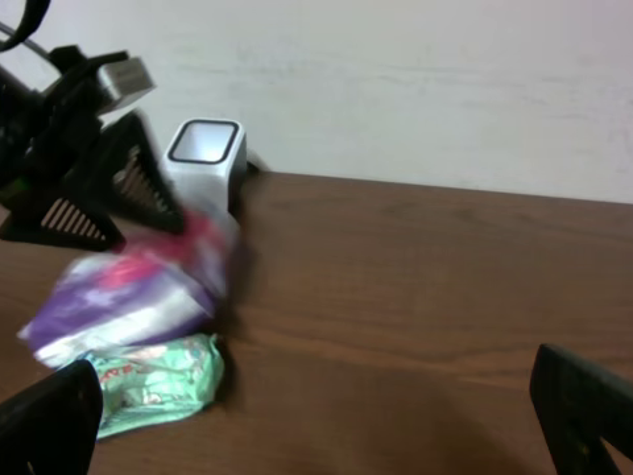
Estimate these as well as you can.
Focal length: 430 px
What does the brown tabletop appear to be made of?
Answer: Wood
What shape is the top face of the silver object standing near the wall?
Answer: A rounded square
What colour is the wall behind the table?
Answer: White
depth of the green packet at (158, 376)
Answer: 25.5 cm
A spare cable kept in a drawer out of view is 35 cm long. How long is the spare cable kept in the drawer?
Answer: 35 cm
